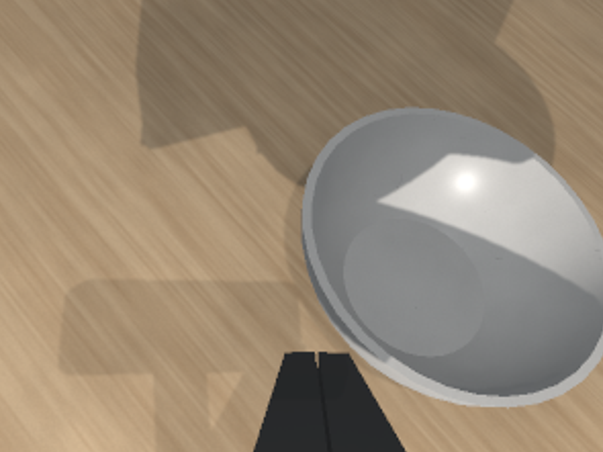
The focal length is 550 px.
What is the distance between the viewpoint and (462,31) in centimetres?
31.2

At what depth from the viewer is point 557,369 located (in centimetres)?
17.8

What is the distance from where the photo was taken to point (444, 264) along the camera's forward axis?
0.223 m

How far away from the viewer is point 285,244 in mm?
213

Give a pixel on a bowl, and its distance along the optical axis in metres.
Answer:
(456, 258), 0.226 metres

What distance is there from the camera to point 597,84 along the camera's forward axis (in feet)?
1.047

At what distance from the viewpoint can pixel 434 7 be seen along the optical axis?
12.47 inches

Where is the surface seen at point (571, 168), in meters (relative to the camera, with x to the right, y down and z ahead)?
(0.130, -0.027, 0.278)

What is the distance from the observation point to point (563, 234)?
0.210m

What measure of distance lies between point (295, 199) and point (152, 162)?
5.9 centimetres

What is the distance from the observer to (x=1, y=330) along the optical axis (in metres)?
0.169

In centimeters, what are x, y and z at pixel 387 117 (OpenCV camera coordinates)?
(3.1, -3.9, 20.4)
